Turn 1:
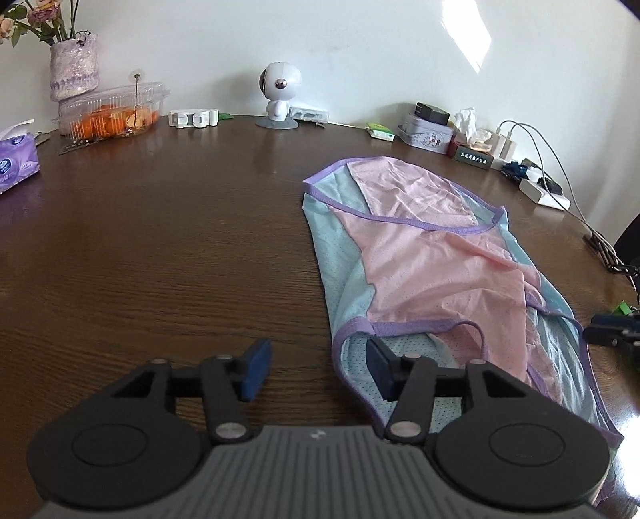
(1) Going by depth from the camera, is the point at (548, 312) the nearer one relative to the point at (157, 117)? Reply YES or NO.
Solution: YES
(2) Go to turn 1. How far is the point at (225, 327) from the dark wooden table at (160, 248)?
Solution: Around 11 centimetres
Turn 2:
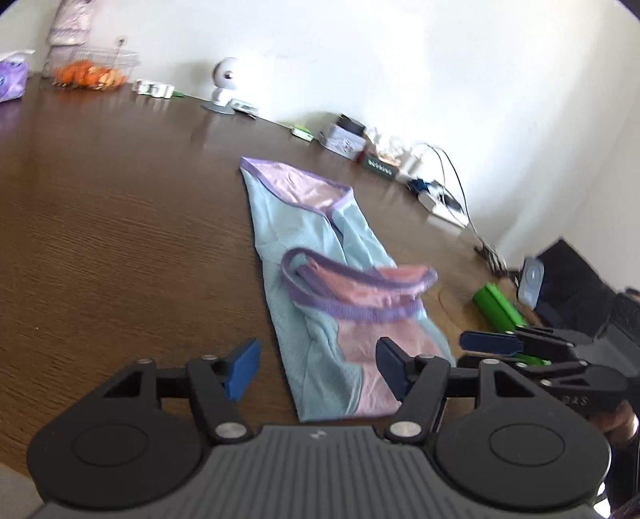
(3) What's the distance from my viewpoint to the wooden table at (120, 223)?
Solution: Around 21 centimetres
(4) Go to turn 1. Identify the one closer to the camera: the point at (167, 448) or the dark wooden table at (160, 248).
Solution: The point at (167, 448)
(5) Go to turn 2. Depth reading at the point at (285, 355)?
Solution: Around 19 centimetres
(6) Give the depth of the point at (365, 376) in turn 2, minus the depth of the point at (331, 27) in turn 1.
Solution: -28 centimetres
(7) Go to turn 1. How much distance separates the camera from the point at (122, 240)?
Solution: Around 24 centimetres
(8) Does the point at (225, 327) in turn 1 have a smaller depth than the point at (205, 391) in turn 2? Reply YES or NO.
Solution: NO
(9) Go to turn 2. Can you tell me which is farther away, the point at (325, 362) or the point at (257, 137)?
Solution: The point at (257, 137)
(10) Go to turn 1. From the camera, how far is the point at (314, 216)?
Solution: Around 30 centimetres
